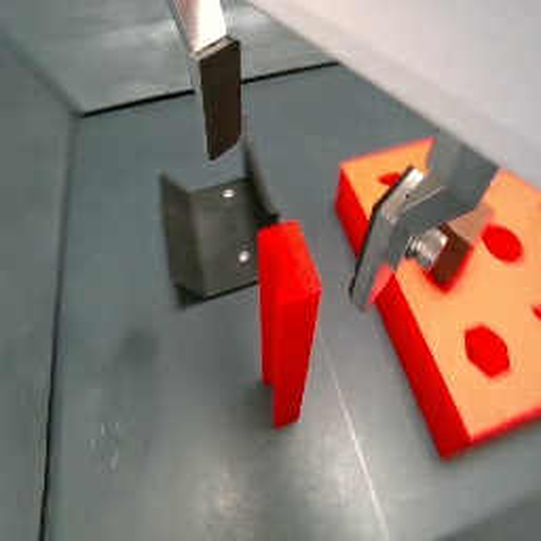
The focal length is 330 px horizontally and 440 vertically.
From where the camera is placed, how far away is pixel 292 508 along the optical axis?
0.26 meters

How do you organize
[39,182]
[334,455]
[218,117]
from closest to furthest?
1. [218,117]
2. [334,455]
3. [39,182]

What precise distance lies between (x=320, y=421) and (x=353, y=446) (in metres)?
0.03

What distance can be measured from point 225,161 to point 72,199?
0.20 metres

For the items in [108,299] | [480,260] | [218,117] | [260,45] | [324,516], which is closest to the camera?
[218,117]

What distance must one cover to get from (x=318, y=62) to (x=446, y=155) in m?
0.51

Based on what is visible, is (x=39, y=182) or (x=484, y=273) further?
(x=39, y=182)

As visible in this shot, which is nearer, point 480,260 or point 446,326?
point 446,326

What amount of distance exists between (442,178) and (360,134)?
1.325ft

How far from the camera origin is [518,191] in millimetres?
340

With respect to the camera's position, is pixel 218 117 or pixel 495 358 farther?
pixel 495 358

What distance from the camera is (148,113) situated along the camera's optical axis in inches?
19.44

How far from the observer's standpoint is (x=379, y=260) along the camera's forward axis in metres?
0.11

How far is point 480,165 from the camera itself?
0.08 metres

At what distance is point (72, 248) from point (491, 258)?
434mm

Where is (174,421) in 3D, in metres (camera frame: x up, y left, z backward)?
(-0.097, 0.078, -0.288)

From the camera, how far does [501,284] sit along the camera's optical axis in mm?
288

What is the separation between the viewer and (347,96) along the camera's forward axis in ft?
1.66

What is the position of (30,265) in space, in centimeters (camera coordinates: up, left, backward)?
(0.6, 23.5, -32.9)

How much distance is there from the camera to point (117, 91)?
1.612ft

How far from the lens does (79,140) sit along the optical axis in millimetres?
466

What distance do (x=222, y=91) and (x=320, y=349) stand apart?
22.7 centimetres

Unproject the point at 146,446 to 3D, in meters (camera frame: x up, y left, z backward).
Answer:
(-0.110, 0.099, -0.278)
